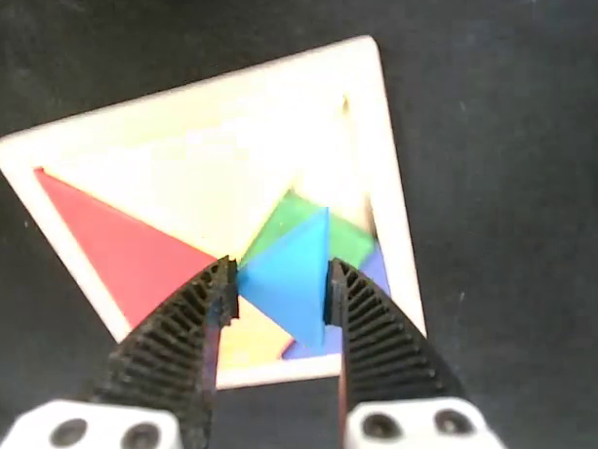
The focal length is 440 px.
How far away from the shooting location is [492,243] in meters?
0.15

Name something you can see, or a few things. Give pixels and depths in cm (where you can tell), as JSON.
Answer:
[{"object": "blue triangle", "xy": [291, 291]}, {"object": "pale yellow triangle", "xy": [208, 175], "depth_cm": 14.0}, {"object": "red triangle", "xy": [119, 253], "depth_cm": 15.9}]

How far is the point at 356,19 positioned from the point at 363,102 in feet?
0.07

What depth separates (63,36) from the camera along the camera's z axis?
0.12m

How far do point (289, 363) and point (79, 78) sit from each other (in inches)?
5.14

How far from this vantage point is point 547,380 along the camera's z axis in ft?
0.60

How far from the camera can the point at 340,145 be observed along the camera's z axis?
132 mm

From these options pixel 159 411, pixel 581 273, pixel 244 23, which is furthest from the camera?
pixel 581 273

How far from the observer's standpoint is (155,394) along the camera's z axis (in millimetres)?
84

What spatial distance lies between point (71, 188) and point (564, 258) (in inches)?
6.58

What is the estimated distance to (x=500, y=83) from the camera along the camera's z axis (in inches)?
4.74

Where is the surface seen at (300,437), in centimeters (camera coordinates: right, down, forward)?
(0.1, 10.5, 21.7)

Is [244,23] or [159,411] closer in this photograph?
[159,411]

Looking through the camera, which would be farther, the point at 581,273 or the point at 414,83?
the point at 581,273

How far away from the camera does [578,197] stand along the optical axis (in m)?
0.14

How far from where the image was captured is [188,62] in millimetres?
123

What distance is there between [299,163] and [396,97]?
0.113 feet

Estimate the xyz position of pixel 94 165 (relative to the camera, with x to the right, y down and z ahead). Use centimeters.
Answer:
(-6.5, -1.9, 14.1)
